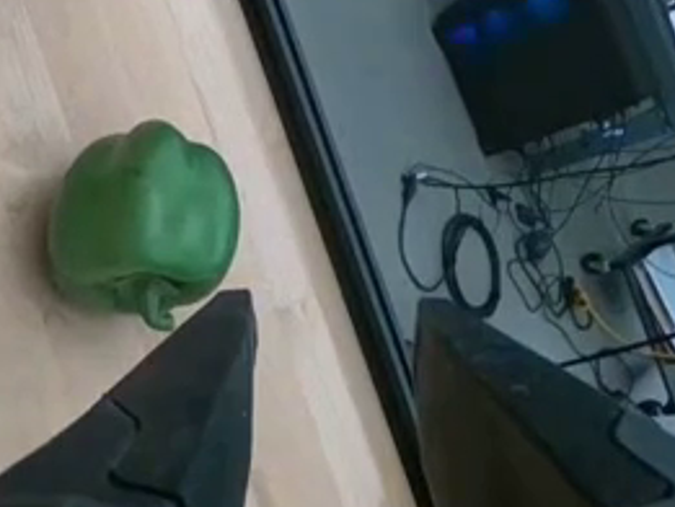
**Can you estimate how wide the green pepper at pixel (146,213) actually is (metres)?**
Around 0.079 m.

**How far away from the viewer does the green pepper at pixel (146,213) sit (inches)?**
Around 13.3 in.

